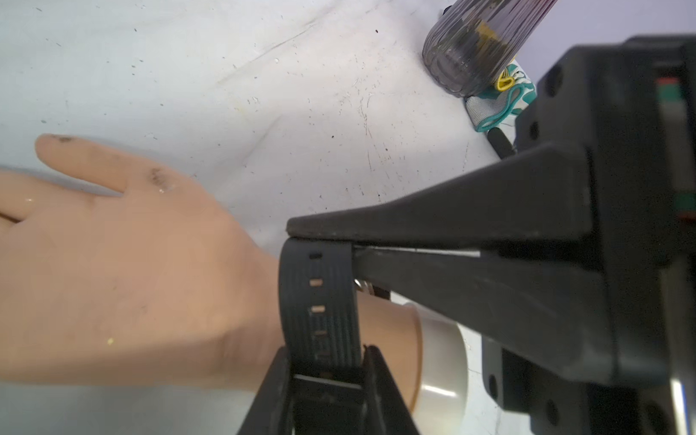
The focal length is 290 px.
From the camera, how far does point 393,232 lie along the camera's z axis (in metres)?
0.081

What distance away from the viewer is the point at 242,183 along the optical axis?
0.182m

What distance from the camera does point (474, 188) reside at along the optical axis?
0.244ft

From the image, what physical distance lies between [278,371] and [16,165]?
16.0 centimetres

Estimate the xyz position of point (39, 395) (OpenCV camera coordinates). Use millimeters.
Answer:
(-118, 64, 106)

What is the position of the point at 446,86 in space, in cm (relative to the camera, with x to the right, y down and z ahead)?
(12.4, -15.9, 37.0)

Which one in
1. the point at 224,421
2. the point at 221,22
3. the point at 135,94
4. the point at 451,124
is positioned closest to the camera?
the point at 224,421

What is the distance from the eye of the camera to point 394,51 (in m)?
0.356

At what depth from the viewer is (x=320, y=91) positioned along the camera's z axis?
0.256 m

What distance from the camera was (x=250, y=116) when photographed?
0.678ft

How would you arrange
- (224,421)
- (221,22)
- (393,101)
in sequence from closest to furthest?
(224,421), (221,22), (393,101)

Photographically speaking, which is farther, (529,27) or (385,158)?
(529,27)

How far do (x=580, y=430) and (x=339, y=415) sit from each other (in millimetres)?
61

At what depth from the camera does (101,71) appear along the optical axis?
16.5 centimetres

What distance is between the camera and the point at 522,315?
6.7cm

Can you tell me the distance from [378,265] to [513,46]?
37.8cm

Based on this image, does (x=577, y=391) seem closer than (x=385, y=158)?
Yes

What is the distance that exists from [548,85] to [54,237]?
17.8cm

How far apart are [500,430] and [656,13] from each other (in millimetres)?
652

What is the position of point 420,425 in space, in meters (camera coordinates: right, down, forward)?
(0.025, 0.069, 0.109)

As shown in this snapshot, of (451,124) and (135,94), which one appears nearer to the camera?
(135,94)

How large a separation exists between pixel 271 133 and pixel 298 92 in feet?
0.176

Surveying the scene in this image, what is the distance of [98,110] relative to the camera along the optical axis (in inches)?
6.11
